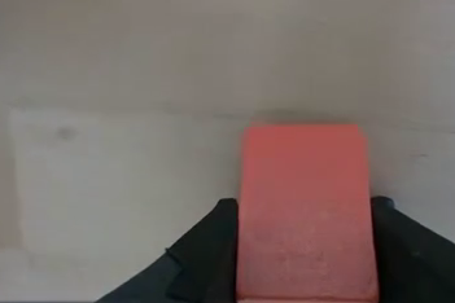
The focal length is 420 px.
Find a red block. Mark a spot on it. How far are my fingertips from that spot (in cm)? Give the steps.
Where the fingertips would meet: pixel (296, 218), depth: about 11.0 cm
Red block: pixel (306, 201), depth: about 9.1 cm
Ahead = object depth - fingertip depth = 9.1 - 11.0 = -1.9 cm
Right of the fingertips: about 0.0 cm
Down from the fingertips: about -0.7 cm
Distance = sqrt(ahead^2 + right^2 + down^2) = sqrt((-1.9)^2 + 0.0^2 + (-0.7)^2) = 2.0 cm
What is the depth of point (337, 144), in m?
0.096
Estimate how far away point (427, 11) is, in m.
0.093
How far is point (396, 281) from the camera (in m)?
0.077
